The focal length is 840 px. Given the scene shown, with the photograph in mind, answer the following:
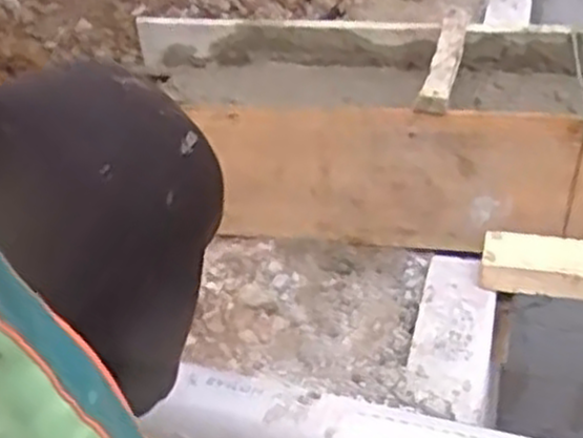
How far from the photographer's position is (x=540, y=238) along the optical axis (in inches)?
33.37

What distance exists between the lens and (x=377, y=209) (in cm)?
93.0

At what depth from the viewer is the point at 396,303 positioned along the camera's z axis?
33.45 inches

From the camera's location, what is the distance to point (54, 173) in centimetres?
38.1

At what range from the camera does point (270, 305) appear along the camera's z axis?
34.10 inches

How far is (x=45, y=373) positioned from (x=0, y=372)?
1.6 cm

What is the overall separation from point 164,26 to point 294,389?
1.889 ft

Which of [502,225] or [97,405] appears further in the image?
[502,225]

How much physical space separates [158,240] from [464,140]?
0.51 metres

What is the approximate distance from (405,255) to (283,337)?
178 mm

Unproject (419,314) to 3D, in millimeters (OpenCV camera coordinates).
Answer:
(128, 96, 825)

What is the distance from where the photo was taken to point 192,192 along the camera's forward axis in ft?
1.35

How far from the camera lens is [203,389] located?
72.6cm

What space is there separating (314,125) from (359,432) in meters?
0.36

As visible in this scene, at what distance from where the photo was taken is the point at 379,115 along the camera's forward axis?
34.00 inches

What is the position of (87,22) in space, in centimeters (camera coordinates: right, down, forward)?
(-30.8, -29.7, 133.5)

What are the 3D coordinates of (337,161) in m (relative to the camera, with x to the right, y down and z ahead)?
(0.051, -0.062, 0.920)

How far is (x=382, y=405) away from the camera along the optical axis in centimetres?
72.0

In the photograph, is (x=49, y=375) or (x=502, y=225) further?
(x=502, y=225)

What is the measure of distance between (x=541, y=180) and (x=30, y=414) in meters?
0.64

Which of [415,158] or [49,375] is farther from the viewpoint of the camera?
[415,158]
